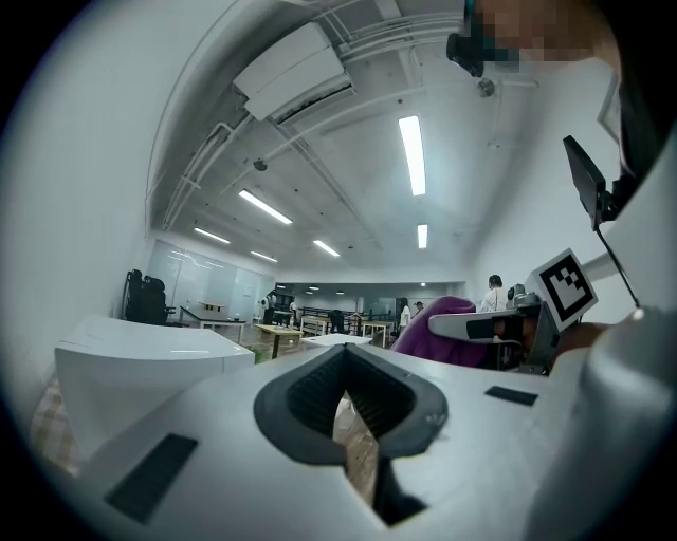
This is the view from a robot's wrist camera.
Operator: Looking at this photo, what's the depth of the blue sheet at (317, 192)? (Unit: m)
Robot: The camera can't see the blue sheet from here.
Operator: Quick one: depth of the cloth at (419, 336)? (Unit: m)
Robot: The depth of the cloth at (419, 336) is 0.17 metres.
